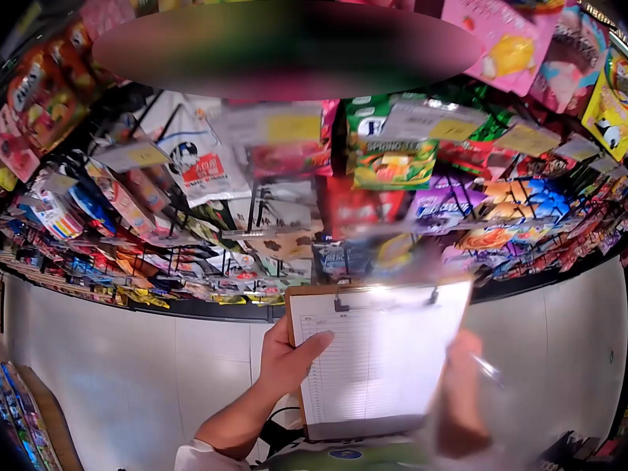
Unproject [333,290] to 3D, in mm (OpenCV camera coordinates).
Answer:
(21, 58, 253)

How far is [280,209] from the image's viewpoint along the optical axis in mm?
419

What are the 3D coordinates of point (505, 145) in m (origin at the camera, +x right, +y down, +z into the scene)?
(0.185, -0.087, 0.167)

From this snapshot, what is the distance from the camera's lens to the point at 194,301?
1347mm

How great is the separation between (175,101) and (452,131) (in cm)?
30.3

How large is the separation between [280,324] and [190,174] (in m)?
0.239

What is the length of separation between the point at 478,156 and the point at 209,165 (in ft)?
1.250

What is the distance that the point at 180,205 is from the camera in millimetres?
469

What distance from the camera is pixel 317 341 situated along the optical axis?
25.6cm

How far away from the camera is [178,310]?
1.407m

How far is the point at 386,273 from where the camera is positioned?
3.028ft

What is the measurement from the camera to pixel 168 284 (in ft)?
3.448

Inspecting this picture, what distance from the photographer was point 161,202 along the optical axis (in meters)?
0.348

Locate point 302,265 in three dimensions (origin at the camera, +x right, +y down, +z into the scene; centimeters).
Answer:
(-3.2, 8.2, 65.8)

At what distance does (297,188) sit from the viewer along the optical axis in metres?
0.452

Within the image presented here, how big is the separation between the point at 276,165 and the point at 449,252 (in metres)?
0.590
